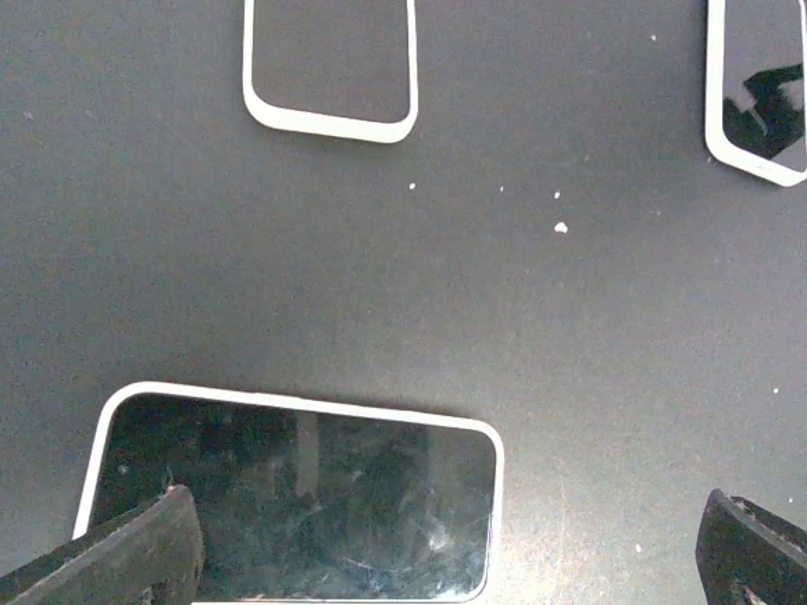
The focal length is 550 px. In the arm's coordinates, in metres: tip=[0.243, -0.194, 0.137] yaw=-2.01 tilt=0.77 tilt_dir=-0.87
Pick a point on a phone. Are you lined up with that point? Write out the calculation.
Phone: pixel (338, 507)
Going straight down, the gripper lands at: (331, 493)
Offset right in the picture ~ 0.003 m
Offset up in the picture ~ -0.005 m
Picture right, in the arm's axes = (cos(yaw), sin(yaw)) = (cos(-2.01), sin(-2.01)) = (-0.425, -0.905)
Picture up, in the arm's axes = (-sin(yaw), cos(yaw)) = (0.905, -0.425)
Move = offset right * picture right + offset up * picture up = 0.003 * (-0.425, -0.905) + (-0.005) * (0.905, -0.425) = (-0.006, -0.001) m
Target = tip + move = (0.243, -0.194) + (-0.006, -0.001) = (0.237, -0.195) m
Length of the move = sqrt((-0.006)**2 + (-0.001)**2) = 0.006 m
Lined up (within 0.02 m)? 0.006 < 0.02, so yes
